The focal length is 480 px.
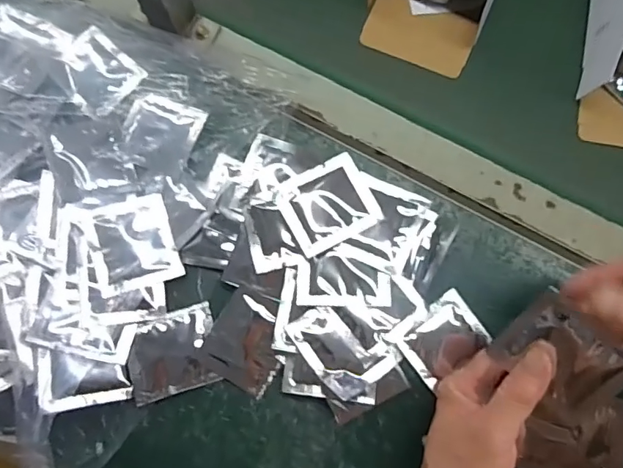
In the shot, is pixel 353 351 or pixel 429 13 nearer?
pixel 353 351

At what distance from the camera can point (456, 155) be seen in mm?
407

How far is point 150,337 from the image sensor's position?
380mm

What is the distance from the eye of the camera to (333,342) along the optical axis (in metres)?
0.361

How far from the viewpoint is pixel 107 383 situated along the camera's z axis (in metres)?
0.365

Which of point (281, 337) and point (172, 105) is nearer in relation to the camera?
point (281, 337)

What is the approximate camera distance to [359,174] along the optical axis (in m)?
0.393

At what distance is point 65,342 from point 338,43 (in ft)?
1.250

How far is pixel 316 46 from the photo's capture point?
19.78 inches

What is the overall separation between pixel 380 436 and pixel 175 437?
6.23 inches

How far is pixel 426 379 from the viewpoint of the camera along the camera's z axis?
1.216ft

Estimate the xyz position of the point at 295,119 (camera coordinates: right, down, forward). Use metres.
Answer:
(-0.014, -0.097, 0.412)

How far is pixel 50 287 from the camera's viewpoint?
0.368 metres

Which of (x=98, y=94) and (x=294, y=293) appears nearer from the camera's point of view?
(x=294, y=293)

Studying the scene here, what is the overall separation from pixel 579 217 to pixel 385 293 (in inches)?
6.73

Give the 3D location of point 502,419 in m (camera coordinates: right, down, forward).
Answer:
(0.118, 0.115, 0.300)

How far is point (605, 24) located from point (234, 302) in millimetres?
382

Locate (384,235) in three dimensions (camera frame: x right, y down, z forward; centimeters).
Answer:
(5.7, 0.1, 37.6)

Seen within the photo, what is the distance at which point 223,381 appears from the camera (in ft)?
1.248

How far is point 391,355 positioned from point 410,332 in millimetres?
23

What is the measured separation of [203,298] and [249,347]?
0.055m
